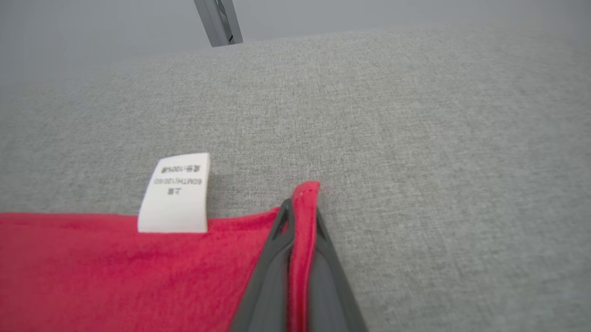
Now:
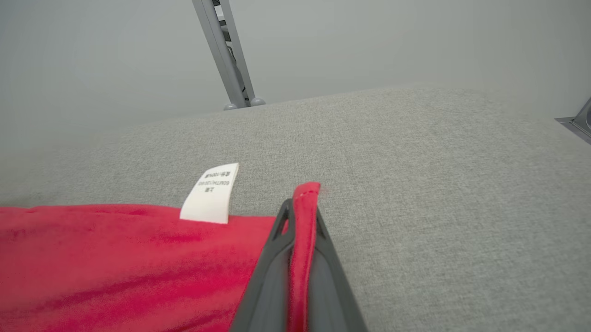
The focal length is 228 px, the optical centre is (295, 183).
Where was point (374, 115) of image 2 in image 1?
[418, 59]
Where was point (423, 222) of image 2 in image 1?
[538, 264]
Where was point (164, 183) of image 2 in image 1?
[71, 161]
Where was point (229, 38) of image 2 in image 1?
out of view
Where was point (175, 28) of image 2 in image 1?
out of view
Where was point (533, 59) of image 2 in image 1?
[588, 13]
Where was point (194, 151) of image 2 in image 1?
[129, 107]
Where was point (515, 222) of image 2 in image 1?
out of view
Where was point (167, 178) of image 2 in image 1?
[78, 152]
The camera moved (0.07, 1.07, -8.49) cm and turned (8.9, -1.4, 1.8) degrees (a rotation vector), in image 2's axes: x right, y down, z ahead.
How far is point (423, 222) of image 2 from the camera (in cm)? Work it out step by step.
Match in image 1: (538, 264)
Lens distortion: too large to triangulate
Depth by eye: about 15.3 cm
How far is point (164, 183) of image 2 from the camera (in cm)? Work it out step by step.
Match in image 1: (71, 161)
Lens distortion: too large to triangulate
Depth by eye: about 20.8 cm
